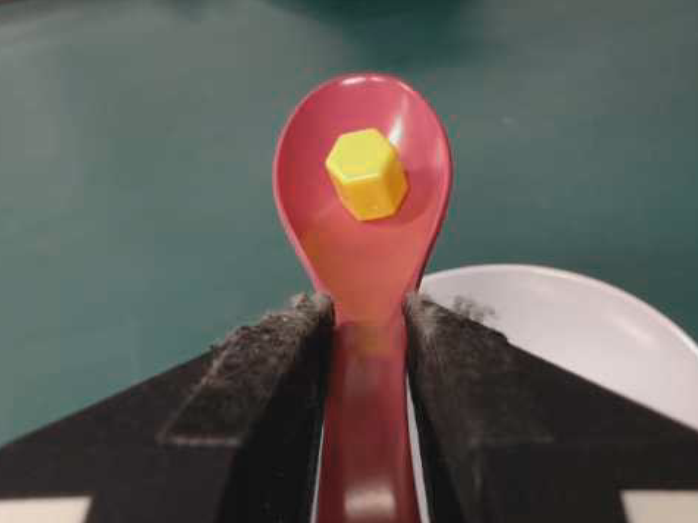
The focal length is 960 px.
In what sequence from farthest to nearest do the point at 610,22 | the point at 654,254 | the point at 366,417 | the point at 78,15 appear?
1. the point at 78,15
2. the point at 610,22
3. the point at 654,254
4. the point at 366,417

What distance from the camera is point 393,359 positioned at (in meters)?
0.162

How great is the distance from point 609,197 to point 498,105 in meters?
0.088

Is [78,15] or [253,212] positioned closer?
[253,212]

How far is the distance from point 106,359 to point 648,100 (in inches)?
11.32

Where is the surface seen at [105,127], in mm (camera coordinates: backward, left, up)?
(-554, 139, 77)

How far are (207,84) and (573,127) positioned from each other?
0.215 m

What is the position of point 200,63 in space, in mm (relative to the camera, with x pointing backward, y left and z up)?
(-575, 88, 117)

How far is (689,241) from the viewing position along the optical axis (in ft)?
1.336

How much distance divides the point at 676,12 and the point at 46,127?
360 millimetres

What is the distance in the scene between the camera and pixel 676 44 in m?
0.491

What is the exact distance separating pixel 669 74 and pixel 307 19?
0.217m

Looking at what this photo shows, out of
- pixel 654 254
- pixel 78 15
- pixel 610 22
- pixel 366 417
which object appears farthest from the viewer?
pixel 78 15

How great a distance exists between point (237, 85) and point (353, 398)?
1.373 feet

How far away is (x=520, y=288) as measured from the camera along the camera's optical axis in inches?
13.61

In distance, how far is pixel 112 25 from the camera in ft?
2.051

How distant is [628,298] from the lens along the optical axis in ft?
1.057

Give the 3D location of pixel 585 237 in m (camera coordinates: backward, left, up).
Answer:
(-0.421, -0.105, 0.011)

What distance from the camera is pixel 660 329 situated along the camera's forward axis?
12.36 inches

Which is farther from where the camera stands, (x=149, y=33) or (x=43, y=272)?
(x=149, y=33)

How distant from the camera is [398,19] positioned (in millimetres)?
558

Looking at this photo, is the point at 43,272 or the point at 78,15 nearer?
the point at 43,272

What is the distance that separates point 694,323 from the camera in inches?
14.96
